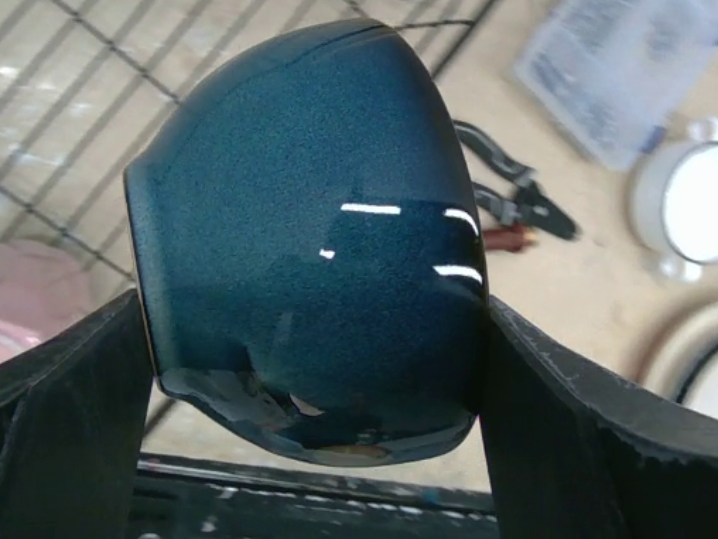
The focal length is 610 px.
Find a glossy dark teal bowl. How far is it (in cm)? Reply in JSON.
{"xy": [304, 214], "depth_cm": 11.7}
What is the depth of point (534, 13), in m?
0.511
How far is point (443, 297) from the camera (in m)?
0.119
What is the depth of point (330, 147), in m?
0.119
